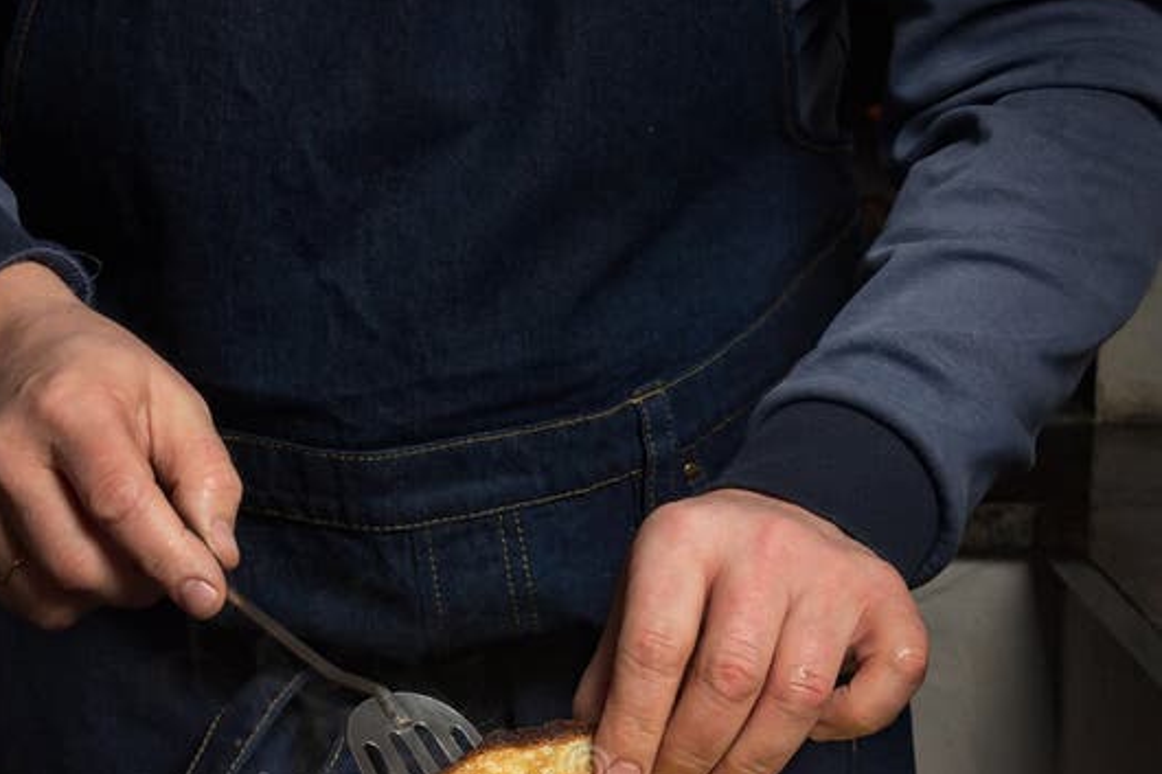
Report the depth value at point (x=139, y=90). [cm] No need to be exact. 135 cm
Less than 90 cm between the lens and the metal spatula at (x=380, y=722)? Nope
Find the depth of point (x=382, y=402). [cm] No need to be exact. 136 cm
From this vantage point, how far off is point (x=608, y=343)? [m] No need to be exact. 1.38 m
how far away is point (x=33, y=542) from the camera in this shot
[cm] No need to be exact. 123 cm
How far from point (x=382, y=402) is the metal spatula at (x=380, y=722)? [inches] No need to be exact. 6 in
